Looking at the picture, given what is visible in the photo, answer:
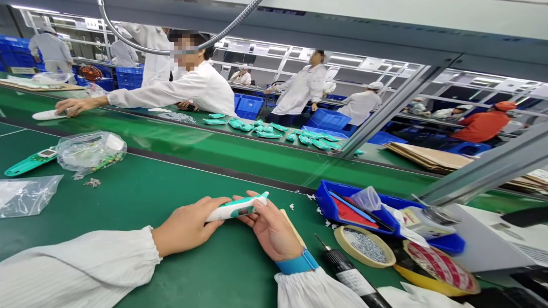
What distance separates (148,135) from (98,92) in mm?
405

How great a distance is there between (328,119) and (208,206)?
345.5 centimetres

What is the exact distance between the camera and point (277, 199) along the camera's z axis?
432 millimetres

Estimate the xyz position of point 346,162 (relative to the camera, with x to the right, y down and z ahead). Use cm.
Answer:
(29.5, 4.4, 90.4)

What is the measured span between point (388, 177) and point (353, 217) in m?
0.57

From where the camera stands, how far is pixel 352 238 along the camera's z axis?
0.42 meters

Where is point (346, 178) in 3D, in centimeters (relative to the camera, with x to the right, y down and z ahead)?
(28.2, 13.7, 86.9)

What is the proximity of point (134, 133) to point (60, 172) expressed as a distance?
503mm

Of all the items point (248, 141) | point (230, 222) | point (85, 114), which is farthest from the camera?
point (248, 141)

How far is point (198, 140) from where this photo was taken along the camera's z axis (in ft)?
3.26

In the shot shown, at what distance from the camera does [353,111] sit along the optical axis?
3723 mm

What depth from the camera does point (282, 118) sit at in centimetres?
261.8

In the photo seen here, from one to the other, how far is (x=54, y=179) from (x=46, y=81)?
3.595 feet

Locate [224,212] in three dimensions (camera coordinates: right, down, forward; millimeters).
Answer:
(-78, 129, 262)

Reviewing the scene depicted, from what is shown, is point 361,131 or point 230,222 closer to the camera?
point 230,222

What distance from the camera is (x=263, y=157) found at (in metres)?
0.91

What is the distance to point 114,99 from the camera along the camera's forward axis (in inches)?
18.01

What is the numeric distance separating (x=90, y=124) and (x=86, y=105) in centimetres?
10.5

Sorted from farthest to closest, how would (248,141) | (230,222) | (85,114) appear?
1. (248,141)
2. (85,114)
3. (230,222)

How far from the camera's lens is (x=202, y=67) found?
0.77m

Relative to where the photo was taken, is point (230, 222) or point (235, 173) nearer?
point (230, 222)

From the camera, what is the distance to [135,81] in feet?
6.84
